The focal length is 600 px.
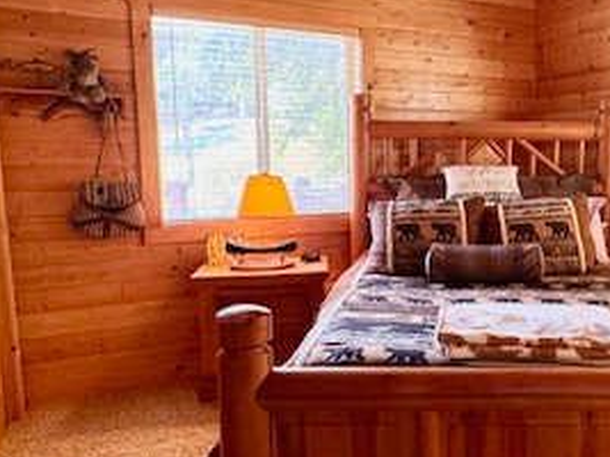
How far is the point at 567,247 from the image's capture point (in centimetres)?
261

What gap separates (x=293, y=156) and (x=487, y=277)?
5.00ft

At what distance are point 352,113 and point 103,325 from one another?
5.64 ft

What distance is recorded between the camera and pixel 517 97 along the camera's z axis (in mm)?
3933

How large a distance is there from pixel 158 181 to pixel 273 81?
83 centimetres

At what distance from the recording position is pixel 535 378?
1.39m

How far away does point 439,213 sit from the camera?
2.81 meters

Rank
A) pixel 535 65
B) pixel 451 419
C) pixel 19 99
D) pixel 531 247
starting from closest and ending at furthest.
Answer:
1. pixel 451 419
2. pixel 531 247
3. pixel 19 99
4. pixel 535 65

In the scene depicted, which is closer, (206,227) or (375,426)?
(375,426)

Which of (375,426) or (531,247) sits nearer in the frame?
(375,426)

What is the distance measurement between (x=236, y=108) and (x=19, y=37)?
1.00 m

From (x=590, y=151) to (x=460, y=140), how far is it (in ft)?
2.63

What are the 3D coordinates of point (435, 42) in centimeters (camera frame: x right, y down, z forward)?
(86, -119, 375)

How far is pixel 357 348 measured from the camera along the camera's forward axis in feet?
5.66

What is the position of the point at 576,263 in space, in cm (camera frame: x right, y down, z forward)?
(128, 17, 259)

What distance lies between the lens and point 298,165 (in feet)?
11.9

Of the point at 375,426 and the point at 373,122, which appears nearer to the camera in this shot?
the point at 375,426

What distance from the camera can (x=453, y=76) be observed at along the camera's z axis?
381 cm

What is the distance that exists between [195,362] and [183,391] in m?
0.16

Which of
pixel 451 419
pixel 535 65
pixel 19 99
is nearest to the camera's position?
pixel 451 419

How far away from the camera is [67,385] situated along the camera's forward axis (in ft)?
11.1

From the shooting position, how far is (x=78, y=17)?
3.25 meters

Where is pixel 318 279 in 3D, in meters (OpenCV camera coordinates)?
(0.11, 0.26, 3.05)
